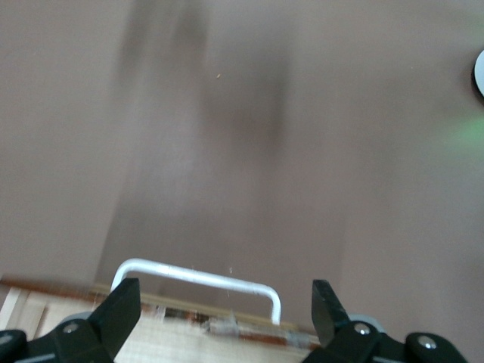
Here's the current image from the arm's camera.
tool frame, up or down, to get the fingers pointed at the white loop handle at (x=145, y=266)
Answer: down
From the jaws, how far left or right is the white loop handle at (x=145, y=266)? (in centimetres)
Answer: left 13.1 centimetres
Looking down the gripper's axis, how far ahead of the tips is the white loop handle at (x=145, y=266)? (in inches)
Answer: 9.7 inches
